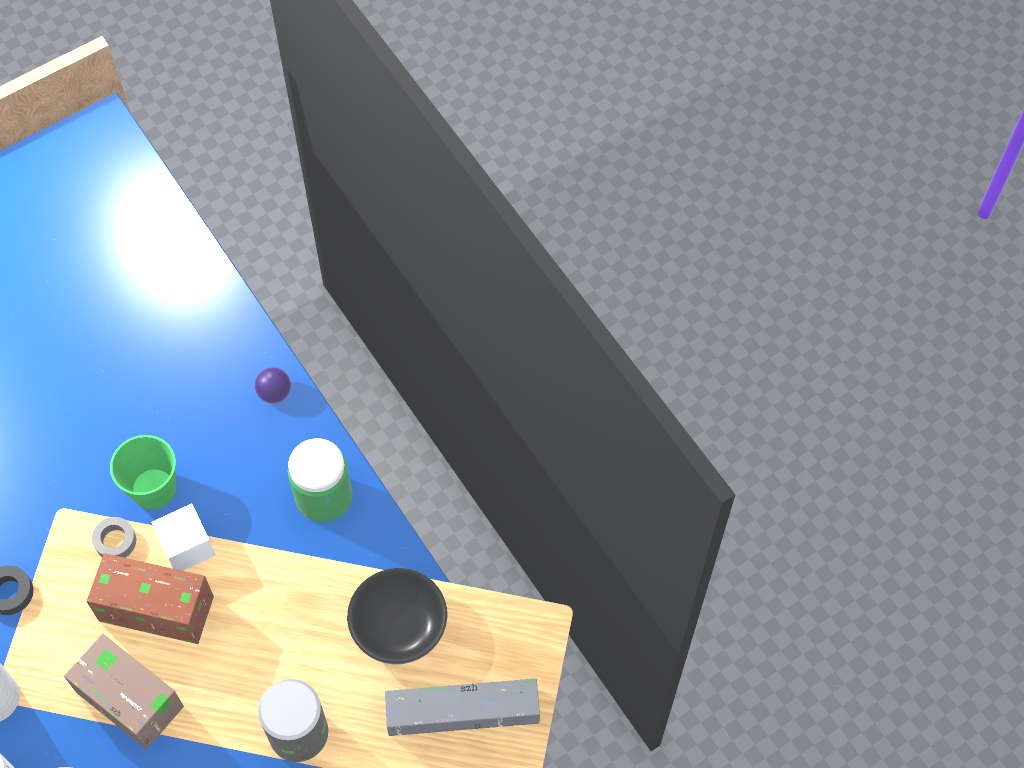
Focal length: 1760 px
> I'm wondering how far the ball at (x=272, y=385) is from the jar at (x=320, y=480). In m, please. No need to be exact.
0.2
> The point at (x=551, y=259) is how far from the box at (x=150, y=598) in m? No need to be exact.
0.7
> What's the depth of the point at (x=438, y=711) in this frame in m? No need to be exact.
2.1
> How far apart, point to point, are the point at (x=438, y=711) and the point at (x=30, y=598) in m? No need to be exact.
0.5
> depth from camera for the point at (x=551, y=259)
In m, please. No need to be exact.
2.2
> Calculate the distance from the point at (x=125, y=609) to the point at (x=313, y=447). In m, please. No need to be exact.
0.3
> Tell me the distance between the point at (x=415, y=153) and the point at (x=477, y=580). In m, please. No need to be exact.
1.0
